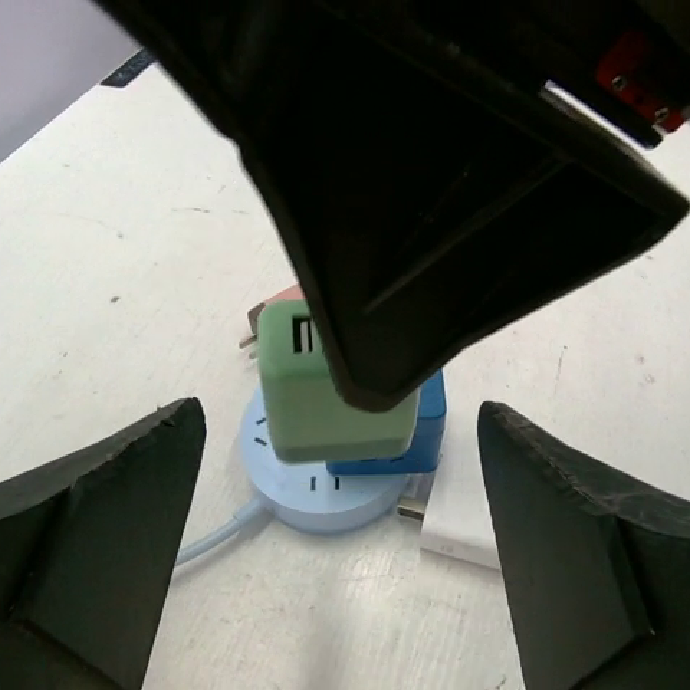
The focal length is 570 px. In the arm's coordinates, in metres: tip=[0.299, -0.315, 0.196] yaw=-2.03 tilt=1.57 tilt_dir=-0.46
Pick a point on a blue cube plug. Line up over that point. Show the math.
Blue cube plug: pixel (421, 456)
Spot straight below the gripper: (338, 413)
Offset right in the image ~ 0.030 m
Offset up in the image ~ 0.057 m (as if seen from straight overhead; perspective puts the point's pixel below the landing spot)
Image right, in the arm's axes = (cos(yaw), sin(yaw)) = (cos(-2.03), sin(-2.03)) = (-0.443, -0.896)
Image up, in the arm's axes = (-sin(yaw), cos(yaw)) = (0.896, -0.443)
Move = offset right * image right + offset up * image up = 0.030 * (-0.443, -0.896) + 0.057 * (0.896, -0.443) = (0.038, -0.052) m
Goal = tip + move = (0.299, -0.315) + (0.038, -0.052) = (0.337, -0.367) m
Distance to move = sqrt(0.038**2 + (-0.052)**2) = 0.064 m
Lined up before moving (within 0.02 m)? 0.064 >= 0.02, so no
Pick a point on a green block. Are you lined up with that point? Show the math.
Green block: pixel (314, 427)
Spot straight below the gripper: (338, 413)
Offset right in the image ~ -0.005 m
Offset up in the image ~ -0.007 m
Image right, in the arm's axes = (cos(yaw), sin(yaw)) = (cos(-2.03), sin(-2.03)) = (-0.443, -0.896)
Image up, in the arm's axes = (-sin(yaw), cos(yaw)) = (0.896, -0.443)
Move = offset right * image right + offset up * image up = -0.005 * (-0.443, -0.896) + (-0.007) * (0.896, -0.443) = (-0.004, 0.008) m
Goal = tip + move = (0.299, -0.315) + (-0.004, 0.008) = (0.295, -0.307) m
Distance to move = sqrt((-0.004)**2 + 0.008**2) = 0.009 m
Lined up (within 0.02 m)? 0.009 < 0.02, so yes
